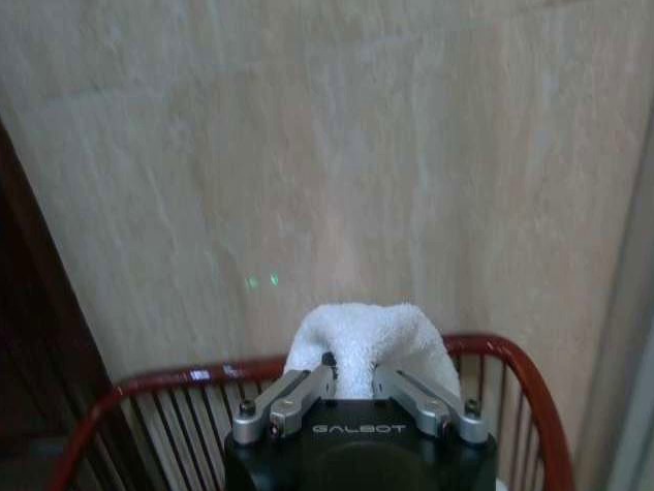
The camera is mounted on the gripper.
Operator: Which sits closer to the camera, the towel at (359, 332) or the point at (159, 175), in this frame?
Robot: the towel at (359, 332)
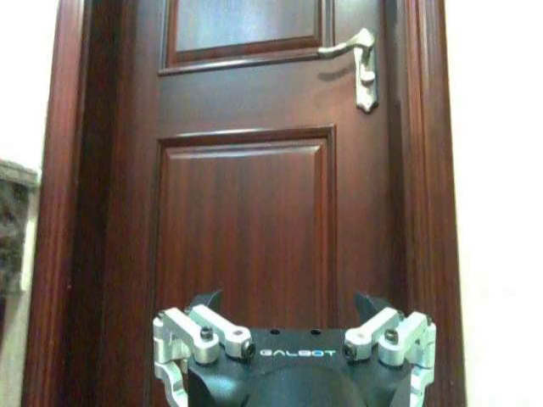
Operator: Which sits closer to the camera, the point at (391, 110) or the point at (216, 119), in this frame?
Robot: the point at (391, 110)
